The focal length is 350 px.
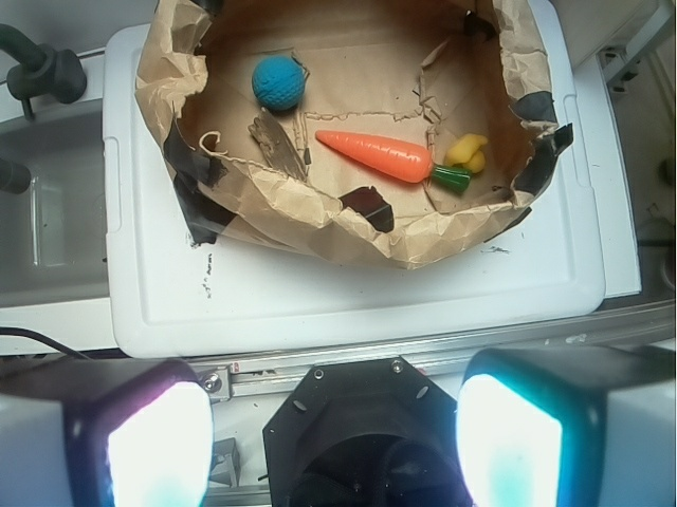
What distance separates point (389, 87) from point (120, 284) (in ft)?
0.907

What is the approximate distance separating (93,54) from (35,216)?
154mm

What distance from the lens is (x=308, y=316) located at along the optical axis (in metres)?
0.277

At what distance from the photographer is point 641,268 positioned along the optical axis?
0.927 ft

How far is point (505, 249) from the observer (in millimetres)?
279

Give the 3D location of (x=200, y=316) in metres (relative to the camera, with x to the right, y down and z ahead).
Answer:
(-0.097, 0.046, 0.278)

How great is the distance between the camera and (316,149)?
0.287 metres

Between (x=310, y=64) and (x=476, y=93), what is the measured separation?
0.141 m

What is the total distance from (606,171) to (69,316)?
476 millimetres

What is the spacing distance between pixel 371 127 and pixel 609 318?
0.259 meters

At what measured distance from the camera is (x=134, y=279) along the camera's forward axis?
0.911 feet

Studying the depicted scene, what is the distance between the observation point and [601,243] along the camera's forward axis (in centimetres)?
28.0

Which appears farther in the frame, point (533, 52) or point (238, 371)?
point (238, 371)

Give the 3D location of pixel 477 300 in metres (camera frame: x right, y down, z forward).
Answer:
(0.125, 0.034, 0.277)

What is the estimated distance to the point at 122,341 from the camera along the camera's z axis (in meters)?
0.276

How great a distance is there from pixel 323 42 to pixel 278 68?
0.067 meters

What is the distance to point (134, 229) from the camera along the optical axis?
0.280 metres

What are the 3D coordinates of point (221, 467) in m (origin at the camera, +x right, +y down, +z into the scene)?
(-0.077, 0.162, 0.262)

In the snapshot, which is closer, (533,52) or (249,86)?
(533,52)

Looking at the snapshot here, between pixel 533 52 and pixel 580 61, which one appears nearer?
pixel 533 52

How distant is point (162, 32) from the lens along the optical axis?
0.178 meters
